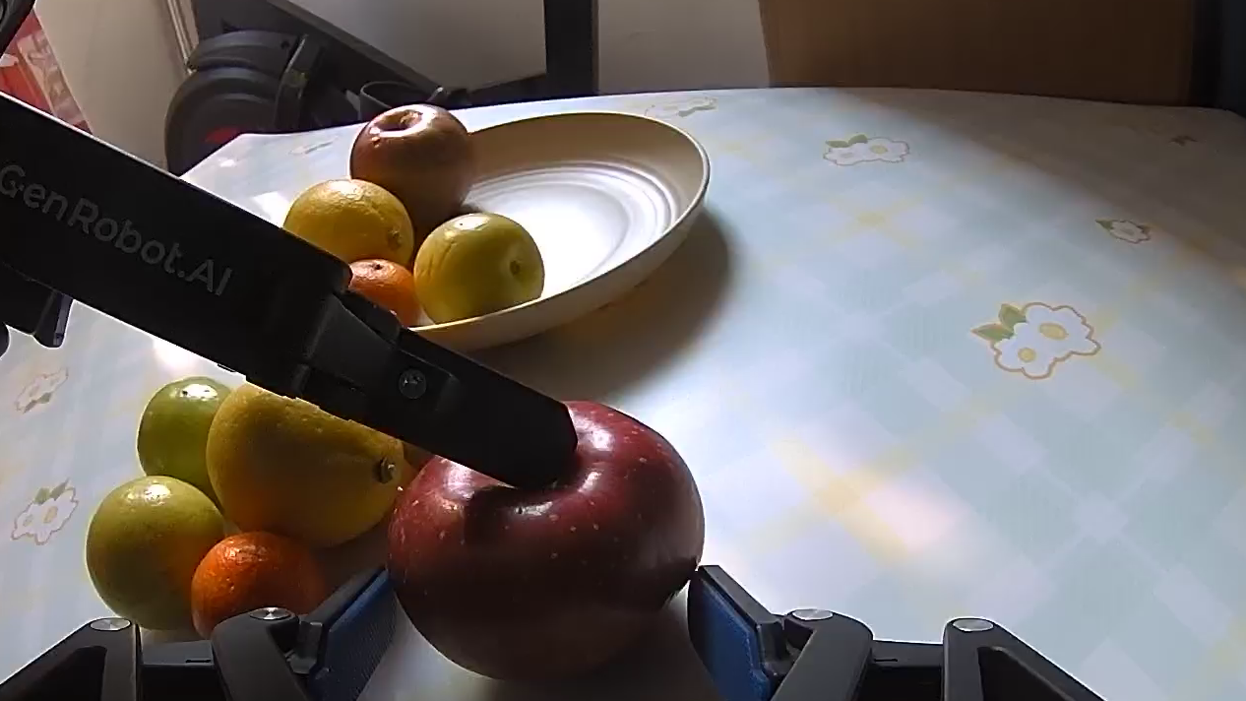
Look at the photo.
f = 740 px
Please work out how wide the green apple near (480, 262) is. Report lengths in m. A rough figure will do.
That'd be about 0.05 m.

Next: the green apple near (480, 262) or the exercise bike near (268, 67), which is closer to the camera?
It's the green apple.

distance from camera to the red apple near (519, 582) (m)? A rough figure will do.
0.12 m from the camera.

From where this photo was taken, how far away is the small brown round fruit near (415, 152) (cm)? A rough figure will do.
It's 33 cm away.

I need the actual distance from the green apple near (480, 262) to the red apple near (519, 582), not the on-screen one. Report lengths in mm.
They're about 157 mm apart.

